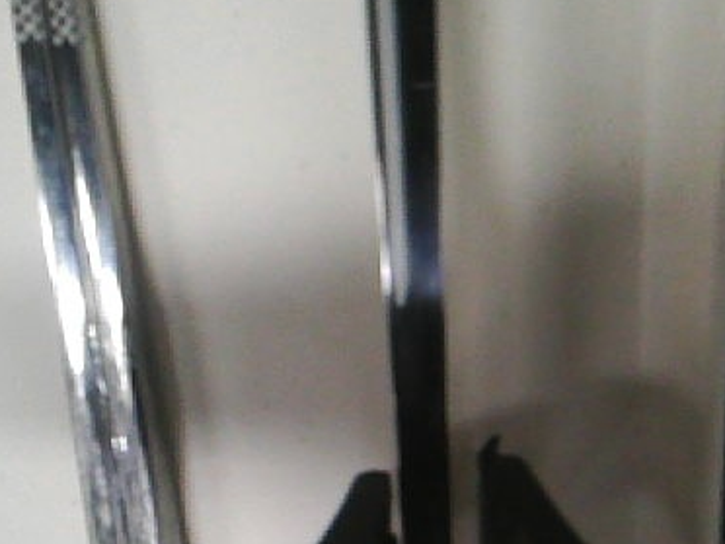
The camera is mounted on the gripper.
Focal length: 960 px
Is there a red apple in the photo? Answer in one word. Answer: No
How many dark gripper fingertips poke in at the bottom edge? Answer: Two fingertips
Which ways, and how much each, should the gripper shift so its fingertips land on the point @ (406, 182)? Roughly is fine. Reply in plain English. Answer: The fingertips need to go 0.01 metres left, 0.04 metres up and 0.01 metres forward.
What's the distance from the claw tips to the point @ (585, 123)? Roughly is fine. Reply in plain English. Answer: My estimate: 0.05 metres.
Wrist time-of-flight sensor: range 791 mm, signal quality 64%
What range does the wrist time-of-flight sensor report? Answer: 791 mm
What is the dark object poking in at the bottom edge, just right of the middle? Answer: It looks like one of the gripper's fingers.
